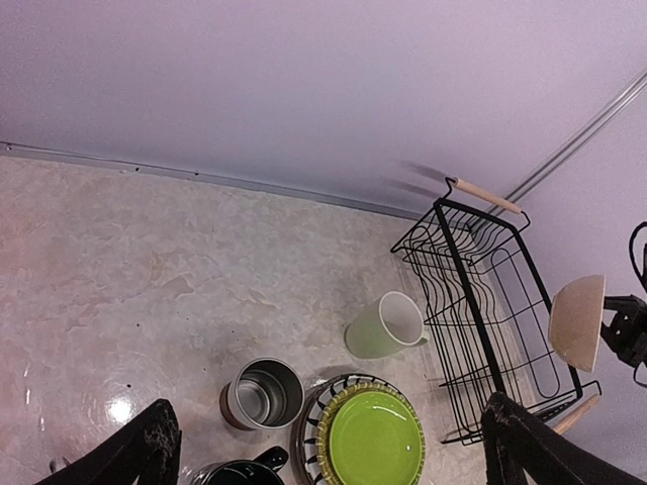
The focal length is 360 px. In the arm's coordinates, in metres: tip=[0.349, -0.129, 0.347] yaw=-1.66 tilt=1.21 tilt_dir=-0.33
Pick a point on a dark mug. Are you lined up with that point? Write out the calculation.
Dark mug: at (259, 470)
Going straight down, the gripper lands at: (170, 459)
Offset right in the image ≈ 0.074 m
Offset up in the image ≈ -0.003 m
Image right, in the arm's axes = (cos(yaw), sin(yaw)) = (cos(-1.66), sin(-1.66)) = (-0.089, -0.996)
Image up, in the arm's axes = (-sin(yaw), cos(yaw)) = (0.996, -0.089)
Move = offset right × image right + offset up × image up = 0.074 × (-0.089, -0.996) + (-0.003) × (0.996, -0.089) = (-0.010, -0.073) m
Goal = tip + move = (0.349, -0.129) + (-0.010, -0.073) = (0.339, -0.202) m
Distance to move = √((-0.010)² + (-0.073)²) = 0.074 m
Lined up (within 0.02 m)? 0.074 ≥ 0.02, so no
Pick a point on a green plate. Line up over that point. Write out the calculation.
Green plate: at (376, 431)
Going straight down, the gripper lands at: (170, 459)
Offset right in the image ≈ 0.254 m
Offset up in the image ≈ 0.054 m
Image right, in the arm's axes = (cos(yaw), sin(yaw)) = (cos(-1.66), sin(-1.66)) = (-0.089, -0.996)
Image up, in the arm's axes = (-sin(yaw), cos(yaw)) = (0.996, -0.089)
Move = offset right × image right + offset up × image up = 0.254 × (-0.089, -0.996) + 0.054 × (0.996, -0.089) = (0.031, -0.258) m
Goal = tip + move = (0.349, -0.129) + (0.031, -0.258) = (0.380, -0.387) m
Distance to move = √(0.031² + (-0.258)²) = 0.260 m
Lined up before moving (within 0.02 m)? 0.260 ≥ 0.02, so no
